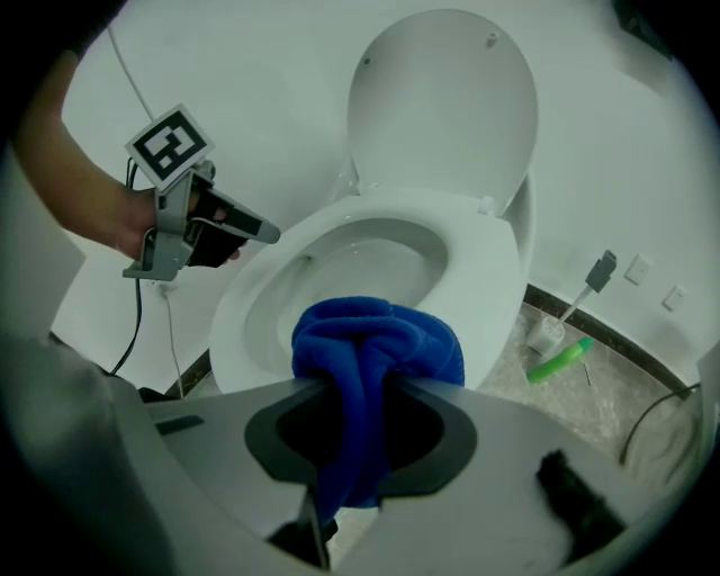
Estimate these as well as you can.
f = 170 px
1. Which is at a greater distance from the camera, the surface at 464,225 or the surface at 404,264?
the surface at 404,264
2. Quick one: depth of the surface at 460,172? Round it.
0.24 meters
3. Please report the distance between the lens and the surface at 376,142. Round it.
0.30 meters
